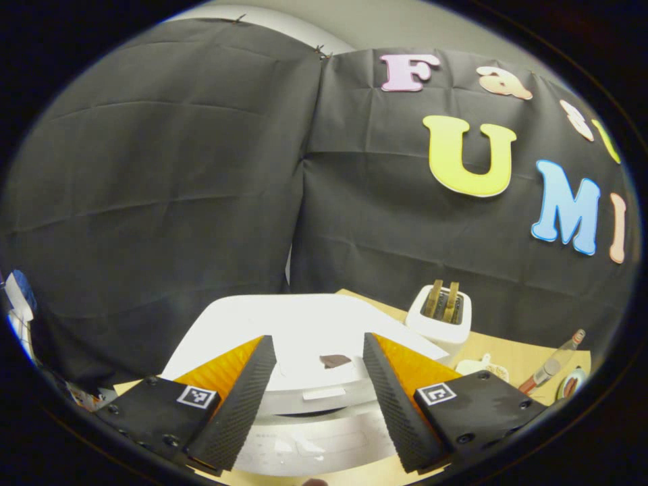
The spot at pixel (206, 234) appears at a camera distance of 67 cm.
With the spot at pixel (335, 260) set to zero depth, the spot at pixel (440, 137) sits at -30 cm.
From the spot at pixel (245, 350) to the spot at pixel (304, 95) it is 104 cm.
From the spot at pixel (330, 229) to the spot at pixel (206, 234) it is 47 cm.
